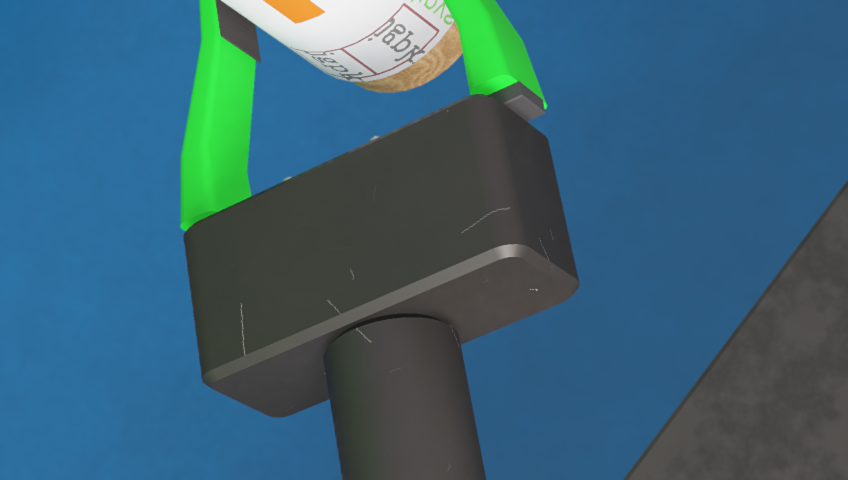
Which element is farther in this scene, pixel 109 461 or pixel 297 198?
pixel 109 461

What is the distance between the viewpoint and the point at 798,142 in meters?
1.791

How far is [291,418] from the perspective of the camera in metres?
1.734

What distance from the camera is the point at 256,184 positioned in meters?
1.791

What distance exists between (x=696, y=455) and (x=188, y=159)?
34.5 cm

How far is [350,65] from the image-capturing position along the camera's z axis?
841mm

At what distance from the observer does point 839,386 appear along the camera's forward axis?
107.1 centimetres

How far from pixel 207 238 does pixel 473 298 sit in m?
0.097

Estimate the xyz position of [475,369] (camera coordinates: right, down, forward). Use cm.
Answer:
(3.8, 9.5, 174.3)

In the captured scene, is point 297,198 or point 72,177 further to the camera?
point 72,177

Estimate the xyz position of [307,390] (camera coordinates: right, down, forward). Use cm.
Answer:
(-3.8, 4.9, 78.1)

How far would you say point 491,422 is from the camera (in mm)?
1730

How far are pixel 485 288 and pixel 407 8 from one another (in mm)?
131

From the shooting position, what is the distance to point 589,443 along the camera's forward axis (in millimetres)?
1724

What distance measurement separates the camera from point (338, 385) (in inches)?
29.09

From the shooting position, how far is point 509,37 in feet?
2.536

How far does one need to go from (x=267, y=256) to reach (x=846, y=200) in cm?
41.3

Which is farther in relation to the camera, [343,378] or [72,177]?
[72,177]

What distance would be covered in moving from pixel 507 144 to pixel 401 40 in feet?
0.347

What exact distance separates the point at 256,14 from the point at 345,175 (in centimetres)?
8.2

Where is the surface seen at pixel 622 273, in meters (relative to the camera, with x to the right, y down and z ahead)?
(0.147, 0.025, 1.763)
